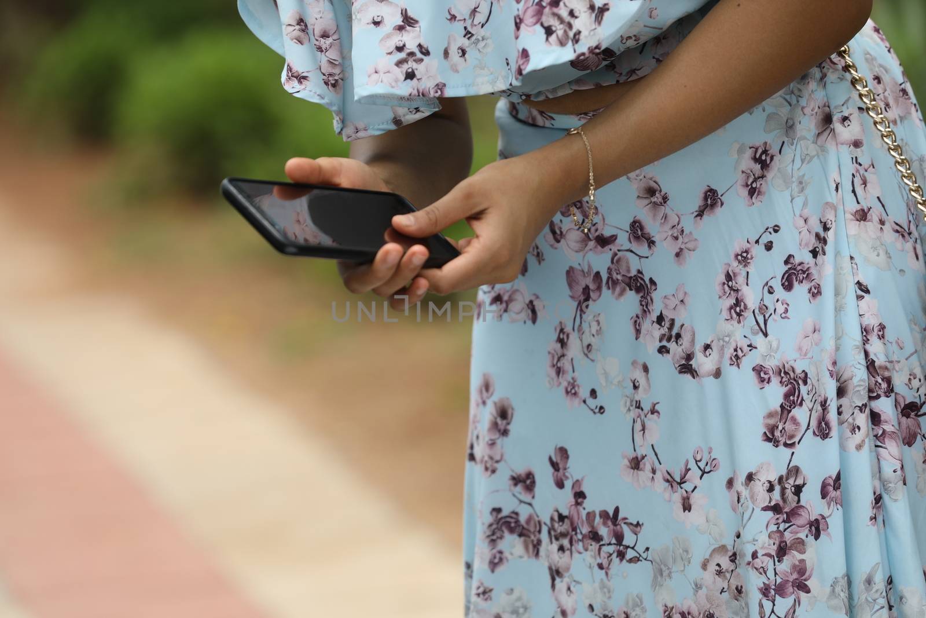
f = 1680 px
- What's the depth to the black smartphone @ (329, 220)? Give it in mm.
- 997 mm
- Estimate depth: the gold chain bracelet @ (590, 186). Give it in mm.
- 1051 mm
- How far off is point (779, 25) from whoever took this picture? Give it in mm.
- 994 mm
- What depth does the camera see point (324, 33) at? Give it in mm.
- 1075 mm
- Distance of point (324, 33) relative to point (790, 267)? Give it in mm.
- 330 mm
